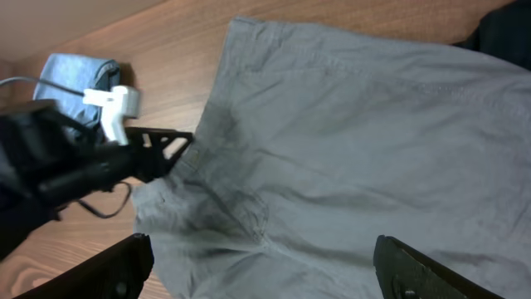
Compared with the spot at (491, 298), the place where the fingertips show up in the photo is higher.
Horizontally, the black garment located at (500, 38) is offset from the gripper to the right.
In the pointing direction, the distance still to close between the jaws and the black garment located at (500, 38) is 25.1 centimetres.
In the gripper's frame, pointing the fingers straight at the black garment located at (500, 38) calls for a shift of 26.2 centimetres right and 5.9 centimetres up.
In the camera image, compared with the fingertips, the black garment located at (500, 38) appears higher.
